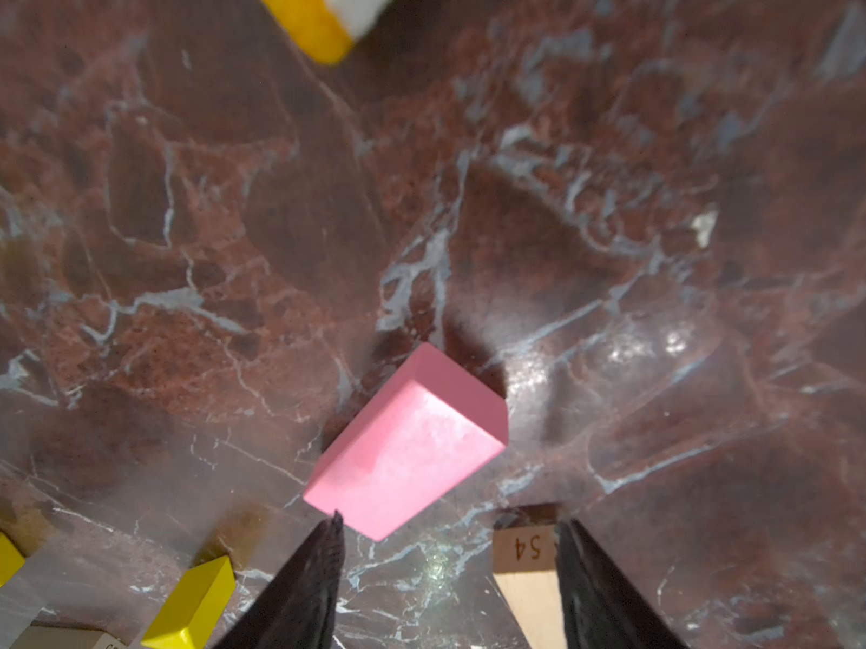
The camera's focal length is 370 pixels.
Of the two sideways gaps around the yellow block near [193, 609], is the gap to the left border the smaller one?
yes
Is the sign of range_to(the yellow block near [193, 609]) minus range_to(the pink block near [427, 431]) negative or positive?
positive
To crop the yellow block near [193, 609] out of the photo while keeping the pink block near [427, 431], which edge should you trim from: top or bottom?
bottom
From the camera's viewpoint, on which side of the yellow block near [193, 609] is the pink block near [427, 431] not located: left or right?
left
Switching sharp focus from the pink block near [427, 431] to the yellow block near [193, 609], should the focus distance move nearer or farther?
farther
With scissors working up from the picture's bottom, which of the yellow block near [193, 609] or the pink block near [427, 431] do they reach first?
the yellow block
